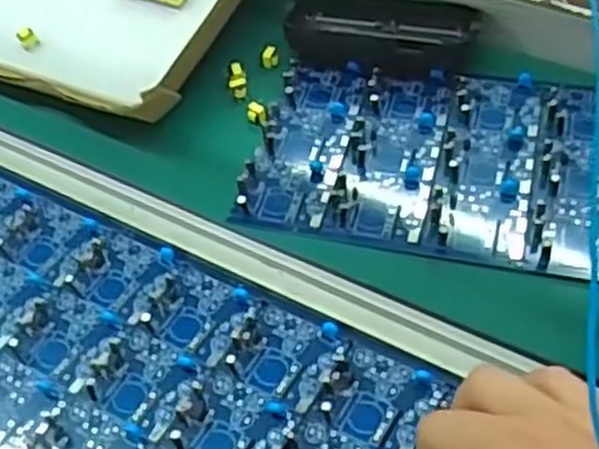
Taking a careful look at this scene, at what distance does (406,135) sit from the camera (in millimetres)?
436

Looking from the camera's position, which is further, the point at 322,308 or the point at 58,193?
the point at 58,193

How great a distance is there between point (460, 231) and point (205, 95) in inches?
6.73

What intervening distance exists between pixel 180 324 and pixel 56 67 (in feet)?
0.61

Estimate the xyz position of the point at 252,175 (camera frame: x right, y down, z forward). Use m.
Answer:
(-0.024, -0.025, 0.417)

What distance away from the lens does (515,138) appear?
16.84 inches

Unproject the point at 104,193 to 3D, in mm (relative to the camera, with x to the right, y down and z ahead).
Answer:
(-106, -17, 442)

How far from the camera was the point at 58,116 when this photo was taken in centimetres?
46.3

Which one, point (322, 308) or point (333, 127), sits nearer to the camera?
point (322, 308)

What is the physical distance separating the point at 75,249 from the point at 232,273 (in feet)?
0.28

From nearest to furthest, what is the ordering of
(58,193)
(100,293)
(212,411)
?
(212,411) → (100,293) → (58,193)

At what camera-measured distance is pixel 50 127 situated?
0.46 metres

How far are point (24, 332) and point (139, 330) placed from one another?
5.7 centimetres

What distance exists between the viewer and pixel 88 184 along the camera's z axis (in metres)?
0.45

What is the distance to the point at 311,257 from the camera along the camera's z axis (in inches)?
15.64

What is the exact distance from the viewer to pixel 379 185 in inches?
16.24

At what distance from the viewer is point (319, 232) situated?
0.40 meters

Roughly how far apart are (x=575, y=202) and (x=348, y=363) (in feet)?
0.46

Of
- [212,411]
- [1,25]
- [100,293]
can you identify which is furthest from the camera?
[1,25]

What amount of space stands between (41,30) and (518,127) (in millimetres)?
287

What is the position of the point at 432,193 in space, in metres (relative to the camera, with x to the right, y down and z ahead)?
(0.067, -0.016, 0.407)

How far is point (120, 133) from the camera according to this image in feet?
1.49

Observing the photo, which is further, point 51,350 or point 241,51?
point 241,51
